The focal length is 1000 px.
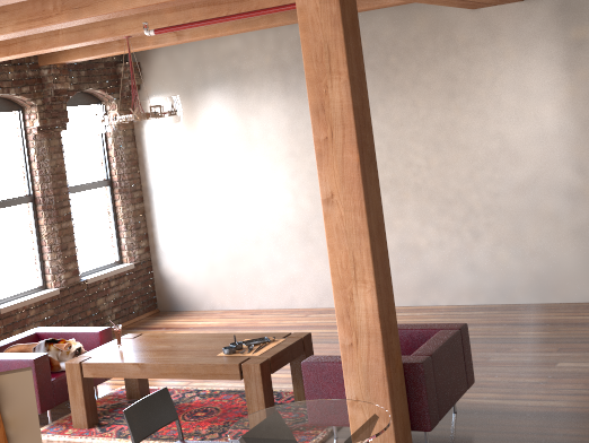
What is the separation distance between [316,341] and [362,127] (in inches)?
165

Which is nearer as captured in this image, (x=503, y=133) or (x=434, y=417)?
(x=434, y=417)

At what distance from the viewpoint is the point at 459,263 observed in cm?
1088

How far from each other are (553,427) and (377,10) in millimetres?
5399

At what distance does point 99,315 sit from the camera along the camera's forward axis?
37.8 ft

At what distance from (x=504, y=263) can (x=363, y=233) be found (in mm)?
4816

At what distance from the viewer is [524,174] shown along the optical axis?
10.4 meters

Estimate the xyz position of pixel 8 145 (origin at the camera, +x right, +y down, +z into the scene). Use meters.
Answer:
(-3.07, -0.81, 10.53)

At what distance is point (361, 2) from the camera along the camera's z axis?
356 inches

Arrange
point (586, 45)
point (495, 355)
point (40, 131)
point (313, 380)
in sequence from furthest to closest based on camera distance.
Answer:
point (40, 131) > point (586, 45) > point (495, 355) > point (313, 380)

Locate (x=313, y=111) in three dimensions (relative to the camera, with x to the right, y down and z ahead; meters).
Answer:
(0.12, -0.69, 6.22)

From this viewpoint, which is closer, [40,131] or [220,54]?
[40,131]

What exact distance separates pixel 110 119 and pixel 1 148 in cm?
258

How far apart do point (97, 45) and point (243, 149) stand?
90.0 inches

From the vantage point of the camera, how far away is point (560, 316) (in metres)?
9.92

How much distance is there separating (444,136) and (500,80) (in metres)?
0.83

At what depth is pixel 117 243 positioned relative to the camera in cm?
1219

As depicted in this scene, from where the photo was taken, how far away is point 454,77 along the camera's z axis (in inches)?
417

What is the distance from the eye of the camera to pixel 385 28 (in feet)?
35.4

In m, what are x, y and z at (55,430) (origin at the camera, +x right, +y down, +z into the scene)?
(-1.90, 1.65, 8.01)

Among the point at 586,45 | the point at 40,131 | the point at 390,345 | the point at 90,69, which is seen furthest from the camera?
the point at 90,69

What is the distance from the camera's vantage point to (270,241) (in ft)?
38.7
